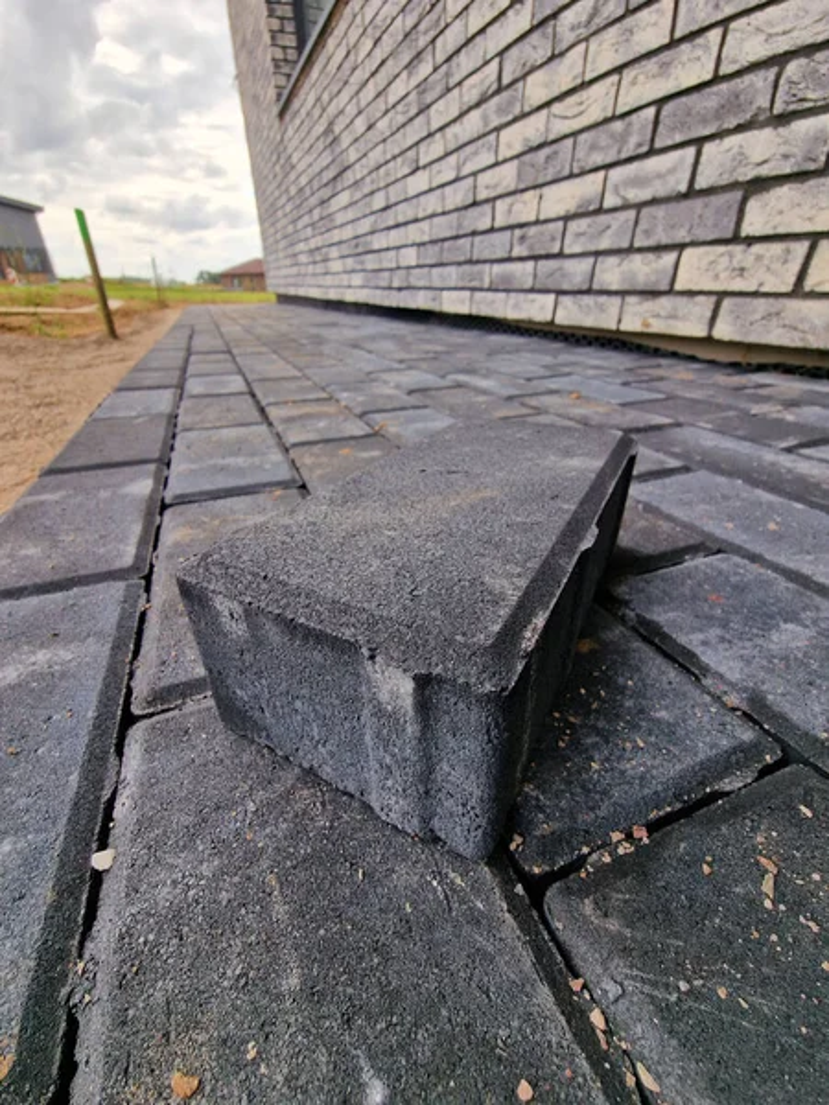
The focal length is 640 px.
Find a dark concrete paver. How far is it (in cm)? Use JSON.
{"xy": [625, 750], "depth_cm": 18.3}
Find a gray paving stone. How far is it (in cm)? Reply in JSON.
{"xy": [301, 947], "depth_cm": 14.1}
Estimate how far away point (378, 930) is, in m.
0.144
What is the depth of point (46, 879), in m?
0.154
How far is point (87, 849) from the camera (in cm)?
16.1
